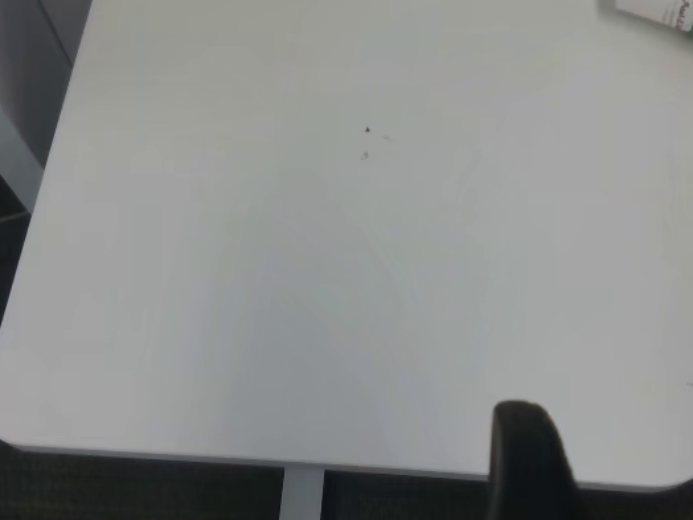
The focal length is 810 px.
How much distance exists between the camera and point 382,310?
51.3cm

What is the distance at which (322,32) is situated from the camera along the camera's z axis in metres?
0.62

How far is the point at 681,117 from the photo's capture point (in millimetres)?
571

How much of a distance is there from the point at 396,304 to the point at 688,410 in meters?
0.18

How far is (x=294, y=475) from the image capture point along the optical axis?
4.491 feet

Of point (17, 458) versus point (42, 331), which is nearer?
point (42, 331)

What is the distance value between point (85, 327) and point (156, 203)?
0.10m

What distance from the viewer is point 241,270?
0.53 metres

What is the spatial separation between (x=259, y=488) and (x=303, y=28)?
971 mm

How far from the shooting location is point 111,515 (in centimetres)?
139.6

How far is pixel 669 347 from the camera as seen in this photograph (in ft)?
1.62

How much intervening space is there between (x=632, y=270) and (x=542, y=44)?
7.62 inches

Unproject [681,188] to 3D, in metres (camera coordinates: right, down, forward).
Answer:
(0.225, -0.048, 0.544)

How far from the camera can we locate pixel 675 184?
0.55 m

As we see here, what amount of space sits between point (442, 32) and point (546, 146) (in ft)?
0.41

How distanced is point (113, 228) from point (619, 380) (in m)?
0.34

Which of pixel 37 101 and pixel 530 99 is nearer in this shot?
pixel 530 99

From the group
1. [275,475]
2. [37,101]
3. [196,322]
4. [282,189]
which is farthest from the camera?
[275,475]

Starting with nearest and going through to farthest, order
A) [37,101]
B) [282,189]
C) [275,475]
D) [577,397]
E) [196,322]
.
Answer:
[577,397]
[196,322]
[282,189]
[37,101]
[275,475]

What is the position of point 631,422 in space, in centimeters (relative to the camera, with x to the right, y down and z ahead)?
(16.7, 9.6, 47.3)

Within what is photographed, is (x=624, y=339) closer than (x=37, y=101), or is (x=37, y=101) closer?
(x=624, y=339)

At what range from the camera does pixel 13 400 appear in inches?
19.61

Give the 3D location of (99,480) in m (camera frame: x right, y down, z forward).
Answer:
(-0.428, 0.385, 1.425)
